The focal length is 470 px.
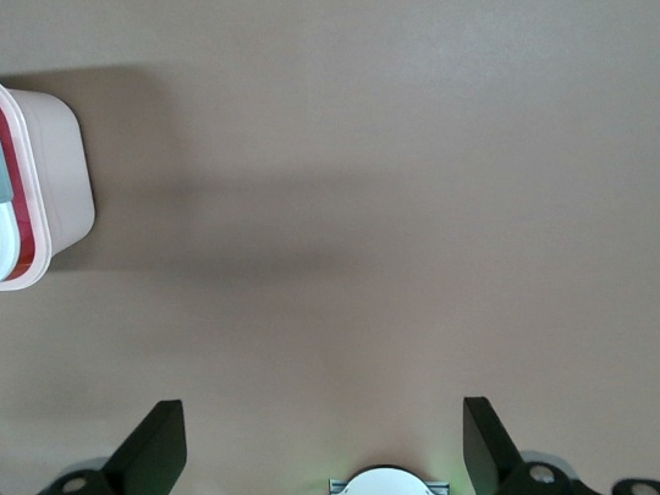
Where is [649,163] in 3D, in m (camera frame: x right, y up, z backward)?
(0.393, 0.104, -0.554)

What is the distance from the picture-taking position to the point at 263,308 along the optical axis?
67.6 centimetres

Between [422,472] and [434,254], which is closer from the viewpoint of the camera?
[434,254]

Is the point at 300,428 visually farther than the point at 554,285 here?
Yes

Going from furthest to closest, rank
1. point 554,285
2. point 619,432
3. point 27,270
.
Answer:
point 619,432 → point 554,285 → point 27,270

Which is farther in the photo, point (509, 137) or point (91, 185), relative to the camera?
point (91, 185)

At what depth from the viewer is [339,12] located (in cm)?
54.8

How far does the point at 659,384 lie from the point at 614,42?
465mm

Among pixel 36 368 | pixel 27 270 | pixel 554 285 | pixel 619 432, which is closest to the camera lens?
pixel 27 270

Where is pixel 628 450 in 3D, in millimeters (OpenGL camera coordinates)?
(440, -299, -674)

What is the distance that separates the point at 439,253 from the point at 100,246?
0.468m

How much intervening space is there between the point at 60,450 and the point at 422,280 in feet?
2.135

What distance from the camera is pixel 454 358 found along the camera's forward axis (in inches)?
26.14

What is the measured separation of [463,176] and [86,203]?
485 millimetres

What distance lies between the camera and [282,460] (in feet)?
2.467

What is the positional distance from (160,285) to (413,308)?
14.08 inches

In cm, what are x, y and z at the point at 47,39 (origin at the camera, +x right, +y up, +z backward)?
(-35.3, 26.0, -59.8)

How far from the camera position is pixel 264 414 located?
0.729 m

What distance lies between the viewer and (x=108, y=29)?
1.923 ft

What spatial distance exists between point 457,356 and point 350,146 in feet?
1.078

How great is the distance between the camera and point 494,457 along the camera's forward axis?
115 millimetres

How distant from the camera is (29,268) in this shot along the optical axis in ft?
1.742

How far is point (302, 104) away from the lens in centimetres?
58.5
